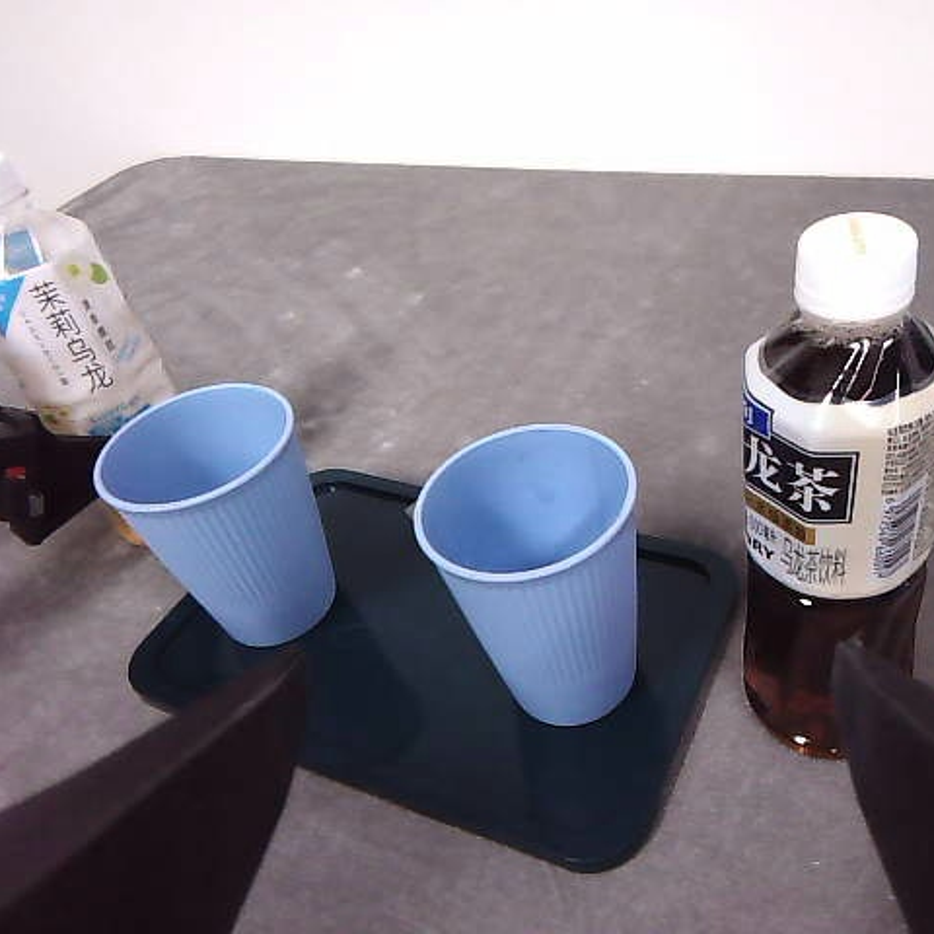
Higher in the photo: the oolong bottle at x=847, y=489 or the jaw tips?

the oolong bottle at x=847, y=489

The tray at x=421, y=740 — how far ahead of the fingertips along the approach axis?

~20.0 cm

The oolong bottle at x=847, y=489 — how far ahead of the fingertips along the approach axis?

~12.2 cm

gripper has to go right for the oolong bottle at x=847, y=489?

yes

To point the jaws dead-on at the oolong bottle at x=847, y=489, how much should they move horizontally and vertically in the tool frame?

7.7 cm to the right / 2.3 cm down

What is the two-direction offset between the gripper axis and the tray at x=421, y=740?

6.3 cm to the left / 17.1 cm down

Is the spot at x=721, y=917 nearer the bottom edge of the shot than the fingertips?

yes

